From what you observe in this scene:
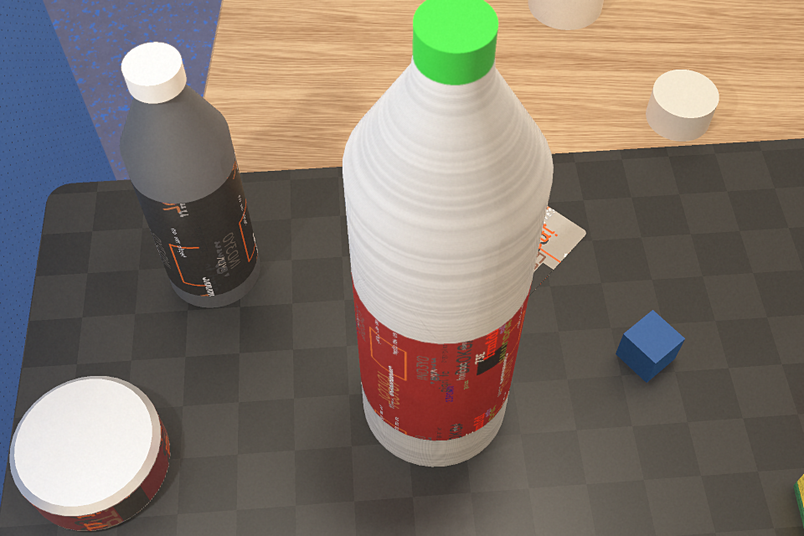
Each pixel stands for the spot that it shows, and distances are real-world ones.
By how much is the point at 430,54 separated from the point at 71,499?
34.0 centimetres

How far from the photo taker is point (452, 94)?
0.35 metres

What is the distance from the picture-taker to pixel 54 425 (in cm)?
55.7

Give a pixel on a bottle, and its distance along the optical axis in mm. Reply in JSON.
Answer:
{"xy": [443, 239], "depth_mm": 381}

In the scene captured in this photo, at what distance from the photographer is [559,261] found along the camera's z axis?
2.153 feet

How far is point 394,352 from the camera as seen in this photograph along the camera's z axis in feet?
1.54

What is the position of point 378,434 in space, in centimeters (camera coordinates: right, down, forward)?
(-1.4, 9.9, 57.8)

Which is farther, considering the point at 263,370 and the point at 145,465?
the point at 263,370

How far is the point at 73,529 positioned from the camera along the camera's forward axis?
1.821 ft

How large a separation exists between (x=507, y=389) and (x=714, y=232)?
0.22m

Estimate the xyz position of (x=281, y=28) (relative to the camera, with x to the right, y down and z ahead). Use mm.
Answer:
(-96, -192, 779)

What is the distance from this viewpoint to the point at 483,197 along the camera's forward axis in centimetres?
37.4

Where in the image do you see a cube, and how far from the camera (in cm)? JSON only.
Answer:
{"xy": [649, 346], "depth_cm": 59.3}

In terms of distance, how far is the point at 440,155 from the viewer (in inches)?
14.34

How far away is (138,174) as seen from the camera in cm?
52.8

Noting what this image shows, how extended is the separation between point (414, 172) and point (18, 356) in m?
0.72

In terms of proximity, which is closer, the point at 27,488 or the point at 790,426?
the point at 27,488

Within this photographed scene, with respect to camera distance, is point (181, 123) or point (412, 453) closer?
point (181, 123)

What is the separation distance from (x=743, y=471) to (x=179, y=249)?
0.36m
